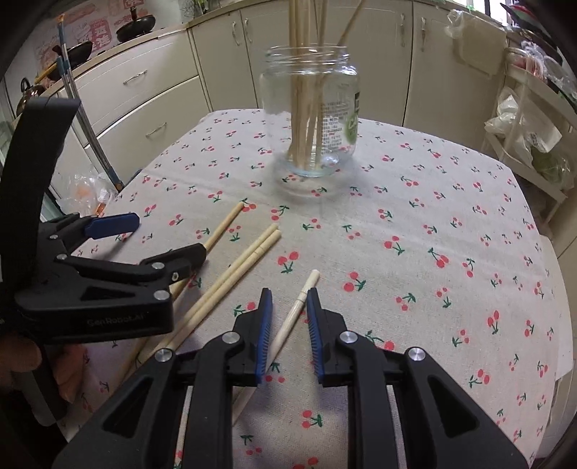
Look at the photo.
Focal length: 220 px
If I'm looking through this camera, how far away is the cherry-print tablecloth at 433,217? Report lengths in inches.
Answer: Looks like 6.2 in.
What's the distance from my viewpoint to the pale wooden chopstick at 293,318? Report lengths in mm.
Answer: I'd say 124 mm.
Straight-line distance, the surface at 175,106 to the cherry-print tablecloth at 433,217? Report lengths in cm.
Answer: Best guess: 132.0 cm.
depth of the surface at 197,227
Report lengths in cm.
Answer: It's about 17.6 cm away.
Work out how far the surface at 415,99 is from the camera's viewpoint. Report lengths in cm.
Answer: Around 62.0 cm.
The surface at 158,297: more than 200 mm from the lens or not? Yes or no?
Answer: No.
